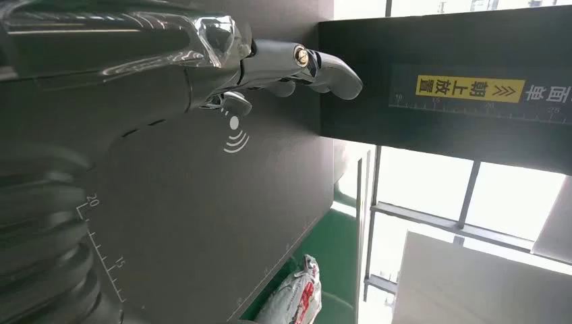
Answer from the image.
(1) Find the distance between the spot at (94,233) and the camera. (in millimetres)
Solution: 147 mm
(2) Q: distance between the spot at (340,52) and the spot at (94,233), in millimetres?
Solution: 263 mm
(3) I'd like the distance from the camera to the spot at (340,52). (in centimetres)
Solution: 30 cm
